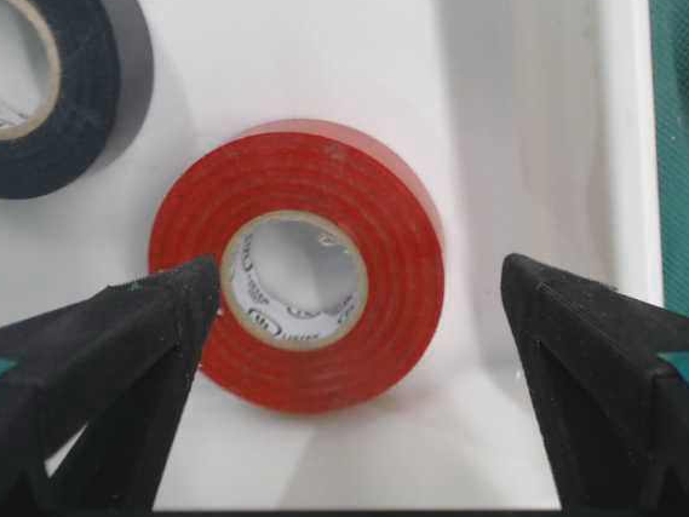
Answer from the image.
Q1. For this image, determine the depth of the point at (637,15). In mm, please. Roughly is fine. Just the number.
A1. 139

Q2. How far is the point at (486,45) from where the picture was taken? In mm, please. Roughly is fine. Just the number.
A2. 181

Q3. how about the point at (343,108), is it farther than 150 millimeters from the camera
A3. yes

Q4. Looking at this photo, what's the depth of the point at (114,116)? In mm, please. Roughly is fine. Just the number.
A4. 179

